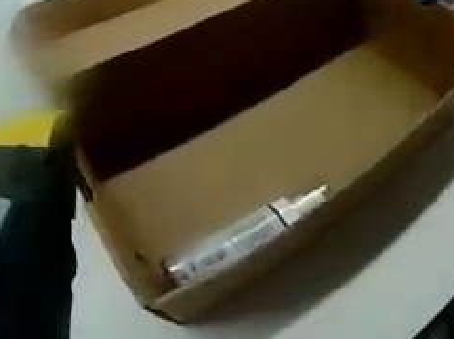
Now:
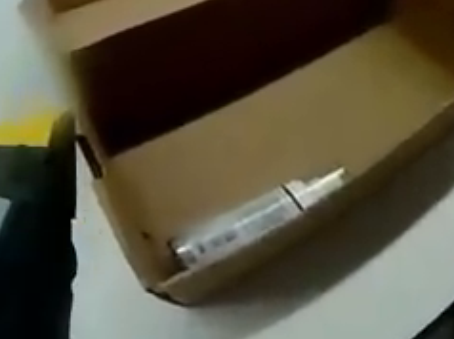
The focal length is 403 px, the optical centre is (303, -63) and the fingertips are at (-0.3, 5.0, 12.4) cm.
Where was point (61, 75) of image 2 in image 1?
[49, 102]
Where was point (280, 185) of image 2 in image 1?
[265, 204]
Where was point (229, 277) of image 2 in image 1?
[222, 293]
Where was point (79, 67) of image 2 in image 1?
[65, 95]
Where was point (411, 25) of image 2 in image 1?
[387, 45]
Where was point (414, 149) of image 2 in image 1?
[395, 163]
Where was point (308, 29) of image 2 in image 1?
[286, 52]
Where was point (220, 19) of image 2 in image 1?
[201, 46]
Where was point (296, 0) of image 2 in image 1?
[272, 26]
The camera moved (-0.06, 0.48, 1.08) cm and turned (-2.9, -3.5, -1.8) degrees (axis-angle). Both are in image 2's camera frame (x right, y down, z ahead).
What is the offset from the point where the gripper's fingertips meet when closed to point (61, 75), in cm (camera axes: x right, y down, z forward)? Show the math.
In image 1: (49, 102)
Lens distortion: too large to triangulate
Estimated depth ≈ 20.3 cm
Right of the camera ≈ -14.7 cm
Down from the camera ≈ 8.4 cm
From the fingertips = (right, down, depth) − fingertips = (-14.7, 8.4, 20.3) − (-0.3, 5.0, 12.4) = (-14.4, 3.4, 7.9) cm
Is that point where the fingertips would close? no
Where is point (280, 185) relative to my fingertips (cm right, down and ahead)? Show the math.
In image 1: (265, 204)
Lens distortion: too large to triangulate
Estimated depth ≈ 23.6 cm
Right of the camera ≈ -1.6 cm
Down from the camera ≈ 16.9 cm
From the fingertips = (right, down, depth) − fingertips = (-1.6, 16.9, 23.6) − (-0.3, 5.0, 12.4) = (-1.3, 11.9, 11.2) cm
Is that point where the fingertips would close? no
